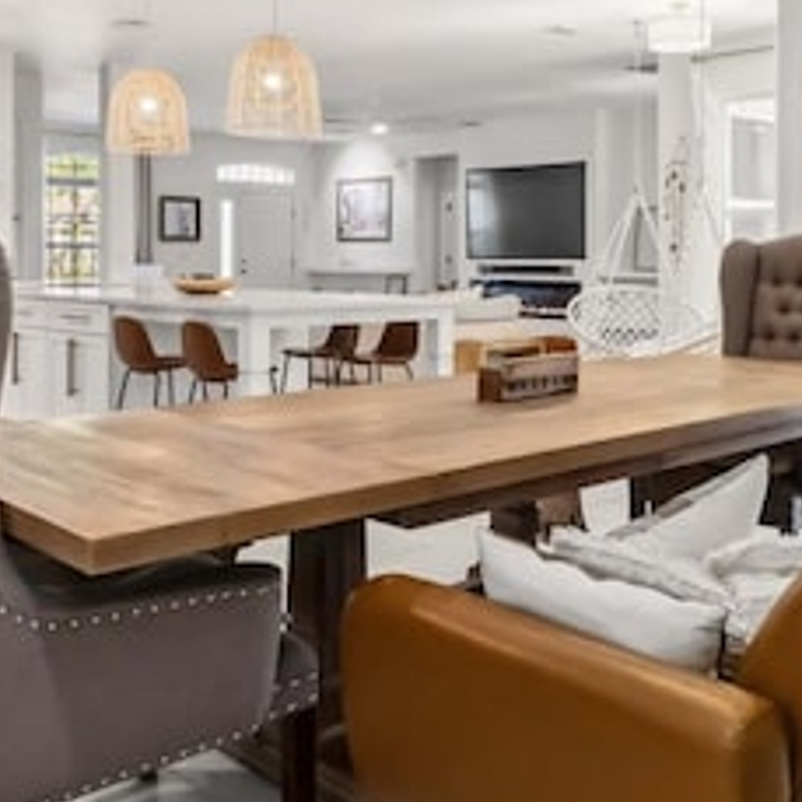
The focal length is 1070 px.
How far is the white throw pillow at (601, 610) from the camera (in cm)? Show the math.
Opposite edges: (478, 562), (721, 644)
Physical size ≈ 33.9 cm
Size in pixels = sqrt((721 - 478)^2 + (644 - 562)^2) = 256 px
Depth = focal length * physical size / size in pixels = 1070 * 33.9 / 256 = 141.7 cm
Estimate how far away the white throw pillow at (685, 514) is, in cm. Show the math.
Opposite edges: (611, 538), (769, 457)
Physical size ≈ 31.1 cm
Size in pixels = sqrt((769 - 611)^2 + (538 - 457)^2) = 178 px
Depth = focal length * physical size / size in pixels = 1070 * 31.1 / 178 = 186.9 cm
